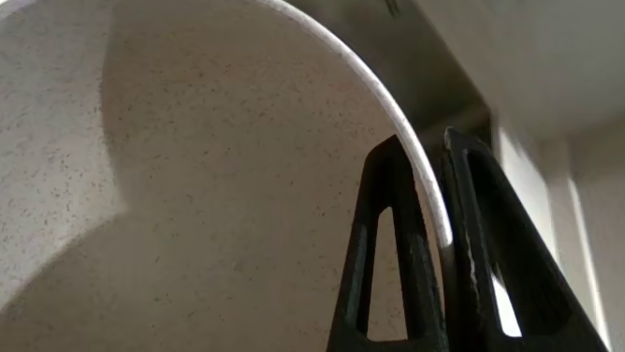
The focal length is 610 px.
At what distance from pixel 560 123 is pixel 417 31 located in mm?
346

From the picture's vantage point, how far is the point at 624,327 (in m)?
0.69

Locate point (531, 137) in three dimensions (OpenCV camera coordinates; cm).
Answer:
(40.4, -7.3, 109.2)

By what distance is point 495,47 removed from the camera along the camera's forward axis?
3.303 ft

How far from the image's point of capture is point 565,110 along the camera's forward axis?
104.6cm

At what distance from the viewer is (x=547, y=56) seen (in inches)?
39.05

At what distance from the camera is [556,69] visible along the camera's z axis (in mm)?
1002

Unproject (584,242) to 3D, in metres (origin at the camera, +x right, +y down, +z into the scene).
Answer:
(0.384, 0.094, 0.825)

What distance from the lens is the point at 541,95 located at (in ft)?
3.41

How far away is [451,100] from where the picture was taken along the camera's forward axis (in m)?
0.97

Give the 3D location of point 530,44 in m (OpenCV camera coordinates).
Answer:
(0.361, -0.220, 0.986)

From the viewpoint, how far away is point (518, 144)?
1050mm

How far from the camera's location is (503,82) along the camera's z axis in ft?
3.42
